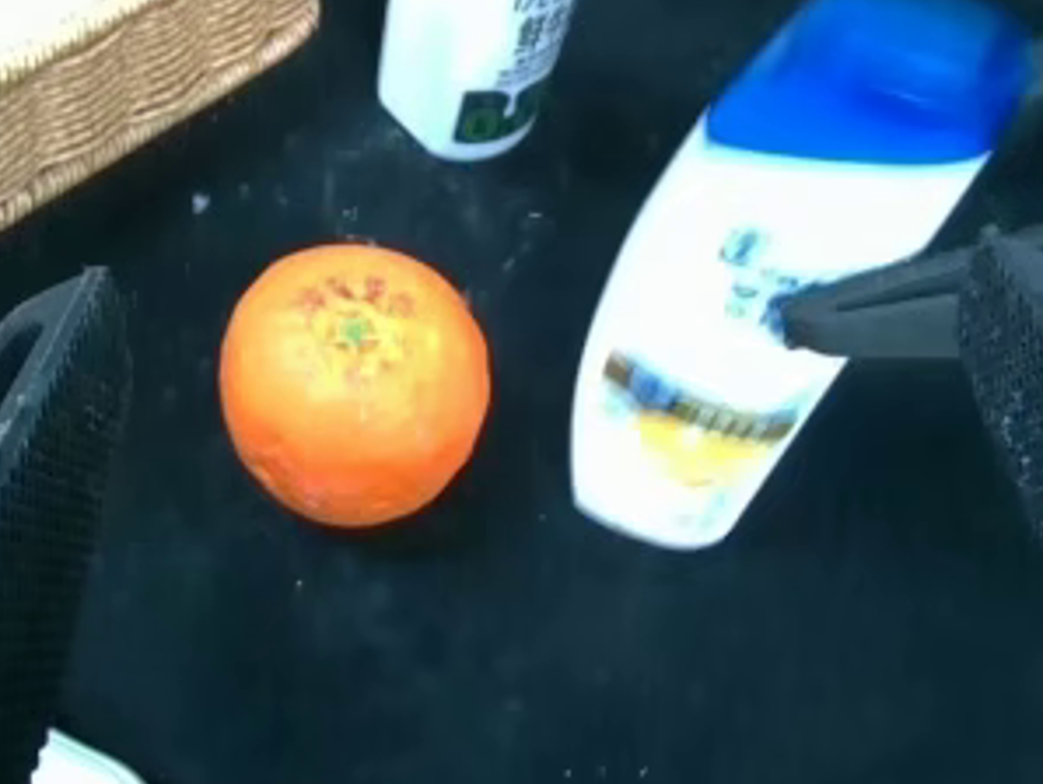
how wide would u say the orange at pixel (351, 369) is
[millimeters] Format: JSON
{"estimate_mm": 67}
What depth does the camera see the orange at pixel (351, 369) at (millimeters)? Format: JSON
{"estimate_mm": 275}
